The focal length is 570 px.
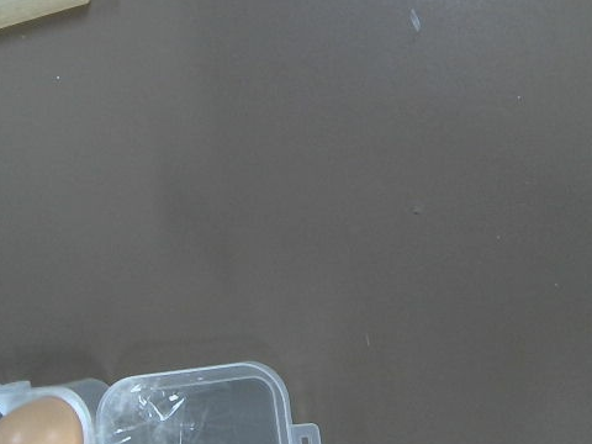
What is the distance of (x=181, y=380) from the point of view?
12.61 inches

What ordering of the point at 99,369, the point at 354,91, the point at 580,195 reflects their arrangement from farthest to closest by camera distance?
1. the point at 99,369
2. the point at 354,91
3. the point at 580,195

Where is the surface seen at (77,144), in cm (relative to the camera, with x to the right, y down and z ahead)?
(-13.6, -4.8, 35.7)

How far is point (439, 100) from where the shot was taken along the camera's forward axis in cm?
30.6

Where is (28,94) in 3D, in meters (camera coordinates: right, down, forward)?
(-0.171, -0.082, 0.367)

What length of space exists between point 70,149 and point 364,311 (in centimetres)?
20.6

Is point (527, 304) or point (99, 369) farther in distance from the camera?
point (99, 369)

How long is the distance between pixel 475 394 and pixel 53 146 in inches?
11.31

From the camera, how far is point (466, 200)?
0.982ft

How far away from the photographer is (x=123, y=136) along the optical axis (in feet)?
1.15

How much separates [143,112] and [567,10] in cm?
24.5

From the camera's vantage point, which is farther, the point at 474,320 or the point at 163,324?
the point at 163,324

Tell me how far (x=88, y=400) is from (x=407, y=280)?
0.597 ft

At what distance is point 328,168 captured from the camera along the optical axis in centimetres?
31.8

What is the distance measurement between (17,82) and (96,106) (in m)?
0.06

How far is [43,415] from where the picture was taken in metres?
0.30

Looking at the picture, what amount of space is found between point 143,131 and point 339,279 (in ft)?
0.49

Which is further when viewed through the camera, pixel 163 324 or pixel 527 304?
pixel 163 324

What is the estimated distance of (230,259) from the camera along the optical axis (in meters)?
0.33

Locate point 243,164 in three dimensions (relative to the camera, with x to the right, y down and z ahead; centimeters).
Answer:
(-3.0, -3.3, 33.0)

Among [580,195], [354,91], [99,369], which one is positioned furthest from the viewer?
[99,369]

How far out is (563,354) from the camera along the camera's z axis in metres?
0.28

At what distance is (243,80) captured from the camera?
334mm
